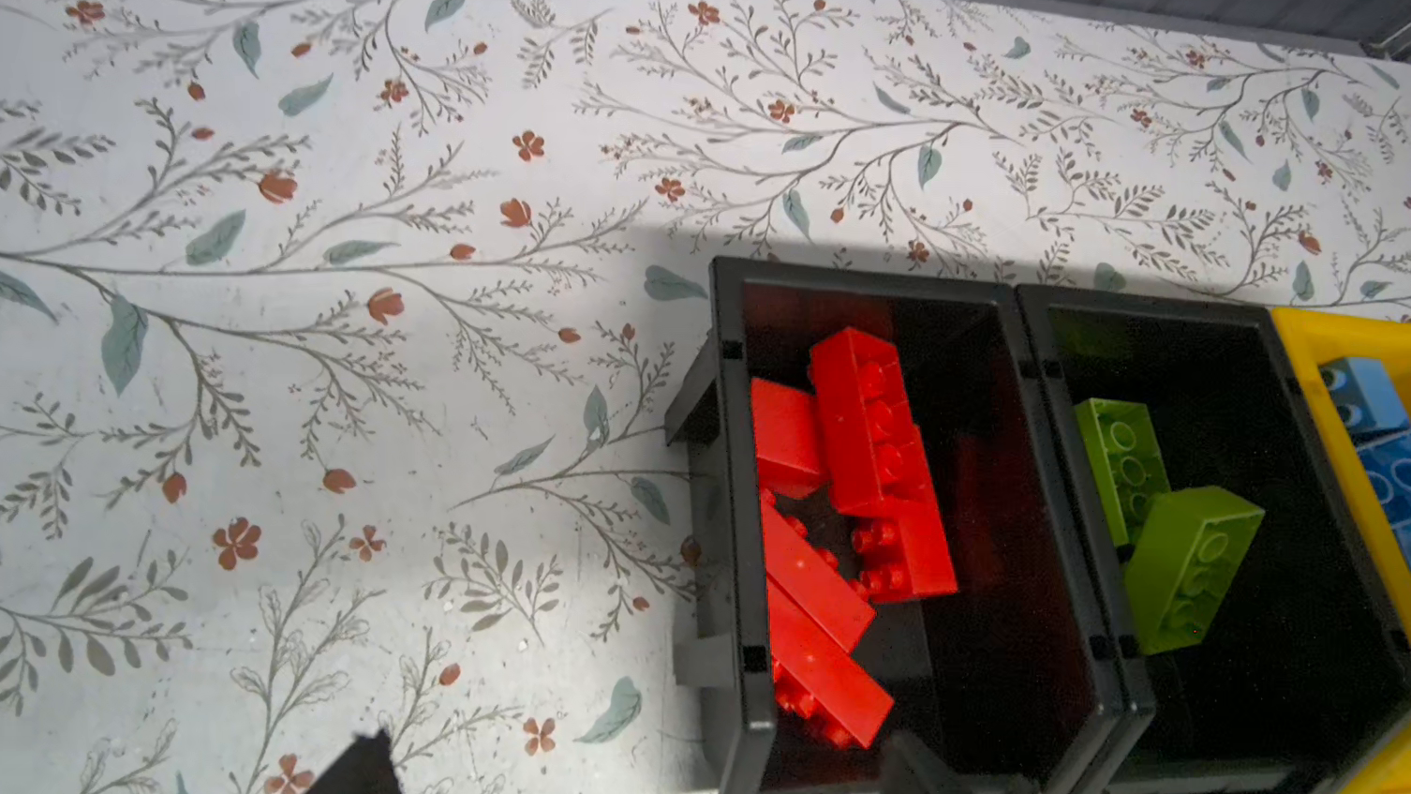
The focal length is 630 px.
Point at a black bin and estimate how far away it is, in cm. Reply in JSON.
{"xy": [997, 668], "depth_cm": 22.8}
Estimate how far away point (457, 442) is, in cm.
26.0
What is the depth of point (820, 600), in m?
0.23
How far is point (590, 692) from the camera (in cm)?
23.6
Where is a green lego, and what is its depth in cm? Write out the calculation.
Pixel: (1203, 524)
Edges: (1136, 547), (1225, 592)
Size in pixels = √((1225 - 1136)² + (592 - 547)²) = 100 px
Actual size ≈ 4.1 cm
Distance = focal length × actual size / size in pixels = 630 × 4.1 / 100 = 25.8 cm
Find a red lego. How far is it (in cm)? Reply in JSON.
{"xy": [791, 466], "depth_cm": 24.6}
